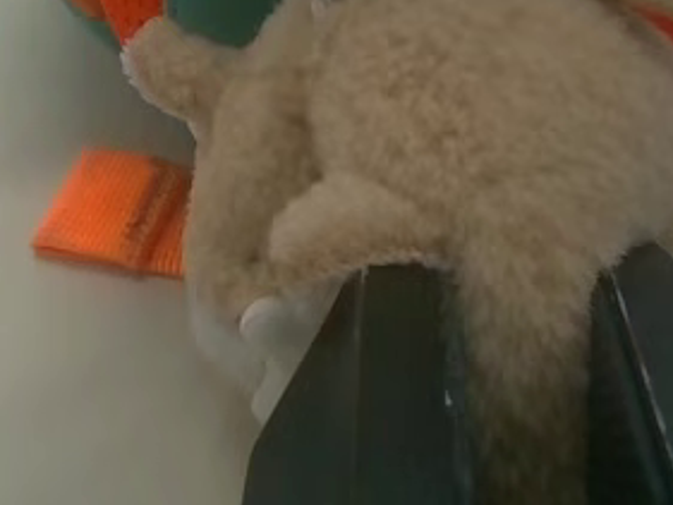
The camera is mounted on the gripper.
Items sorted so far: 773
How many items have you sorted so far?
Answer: 773 items
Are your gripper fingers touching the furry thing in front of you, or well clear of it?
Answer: Touching it
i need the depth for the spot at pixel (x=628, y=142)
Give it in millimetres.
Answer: 80 mm.
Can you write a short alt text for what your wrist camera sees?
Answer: A tan plush toy at a robot gripper's dark fingers, above a pale surface with orange fabric nearby.
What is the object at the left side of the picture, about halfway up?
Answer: It is a flat piece of bright orange ribbed fabric, like a strap or tab.
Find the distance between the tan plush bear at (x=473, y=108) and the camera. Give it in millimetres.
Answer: 82 mm.
